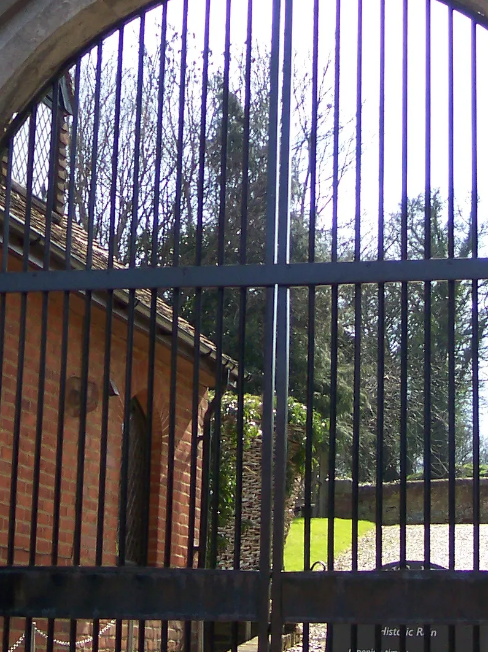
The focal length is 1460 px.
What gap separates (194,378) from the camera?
710 cm

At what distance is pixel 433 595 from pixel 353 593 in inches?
14.0

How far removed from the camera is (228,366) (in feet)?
41.7

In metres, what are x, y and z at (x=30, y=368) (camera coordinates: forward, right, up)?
(10.30, -1.48, -0.29)

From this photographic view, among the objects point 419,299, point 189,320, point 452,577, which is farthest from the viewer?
point 189,320

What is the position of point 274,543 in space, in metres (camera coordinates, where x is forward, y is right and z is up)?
(6.85, 0.14, -0.99)

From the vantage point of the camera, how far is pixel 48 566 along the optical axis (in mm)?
7062

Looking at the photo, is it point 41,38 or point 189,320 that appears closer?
point 41,38

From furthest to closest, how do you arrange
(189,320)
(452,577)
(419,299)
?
(189,320) → (419,299) → (452,577)

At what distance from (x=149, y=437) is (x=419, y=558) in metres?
5.72

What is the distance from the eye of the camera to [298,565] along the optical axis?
50.5 feet

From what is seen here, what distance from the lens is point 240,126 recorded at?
13192 mm

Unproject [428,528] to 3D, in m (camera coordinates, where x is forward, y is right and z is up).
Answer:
(6.36, 0.79, -0.86)

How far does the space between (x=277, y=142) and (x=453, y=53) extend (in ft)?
3.19

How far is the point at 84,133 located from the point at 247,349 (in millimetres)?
5445

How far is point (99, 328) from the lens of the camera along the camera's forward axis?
11.9m

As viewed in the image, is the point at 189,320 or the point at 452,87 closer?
the point at 452,87

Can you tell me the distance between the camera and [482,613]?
6509 mm

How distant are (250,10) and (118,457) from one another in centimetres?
539

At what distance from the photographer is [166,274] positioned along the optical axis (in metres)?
7.01

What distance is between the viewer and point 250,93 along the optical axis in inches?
281

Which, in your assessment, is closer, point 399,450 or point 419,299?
point 399,450

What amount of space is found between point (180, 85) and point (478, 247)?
169cm
